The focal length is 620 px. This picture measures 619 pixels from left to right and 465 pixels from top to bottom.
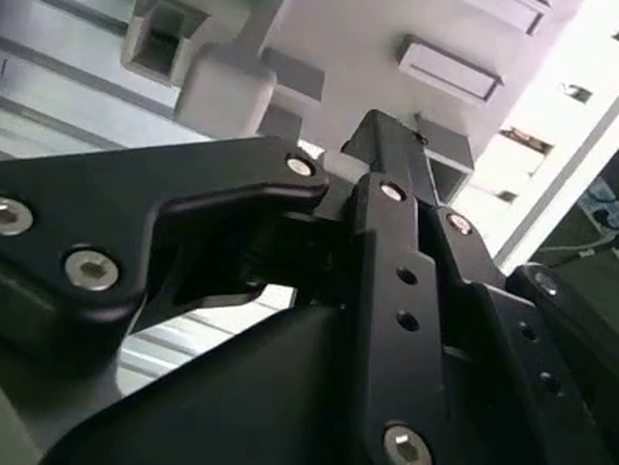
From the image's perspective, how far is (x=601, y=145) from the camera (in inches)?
14.33

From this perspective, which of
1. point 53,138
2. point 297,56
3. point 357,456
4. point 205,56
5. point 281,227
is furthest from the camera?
point 53,138

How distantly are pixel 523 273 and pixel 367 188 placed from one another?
35mm

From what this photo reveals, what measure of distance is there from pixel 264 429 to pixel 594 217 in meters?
1.416

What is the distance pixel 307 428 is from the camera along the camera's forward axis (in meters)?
0.074

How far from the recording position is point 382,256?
98mm

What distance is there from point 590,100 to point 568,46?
3.8 cm

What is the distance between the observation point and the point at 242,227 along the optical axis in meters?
0.110

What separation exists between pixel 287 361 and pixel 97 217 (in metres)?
0.031

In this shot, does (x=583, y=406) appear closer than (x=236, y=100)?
Yes

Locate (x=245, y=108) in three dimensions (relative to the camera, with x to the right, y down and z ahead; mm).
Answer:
(-22, -43, 211)

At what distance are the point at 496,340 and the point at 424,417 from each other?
0.025 m

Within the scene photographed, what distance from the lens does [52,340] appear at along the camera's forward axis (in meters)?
0.072

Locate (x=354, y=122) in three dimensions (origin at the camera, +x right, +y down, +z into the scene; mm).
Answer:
(27, -65, 362)

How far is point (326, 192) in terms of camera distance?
120 millimetres

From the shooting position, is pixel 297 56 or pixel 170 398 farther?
pixel 297 56

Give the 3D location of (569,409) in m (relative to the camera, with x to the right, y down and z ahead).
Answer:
(0.035, 0.024, 0.083)

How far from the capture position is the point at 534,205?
397 mm

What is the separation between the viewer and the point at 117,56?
35.9 cm

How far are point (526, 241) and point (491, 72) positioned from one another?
13.0 centimetres

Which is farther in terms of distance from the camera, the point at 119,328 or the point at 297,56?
the point at 297,56

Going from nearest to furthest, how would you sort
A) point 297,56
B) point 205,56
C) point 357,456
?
point 357,456 < point 205,56 < point 297,56

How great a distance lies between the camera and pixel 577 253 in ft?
4.602
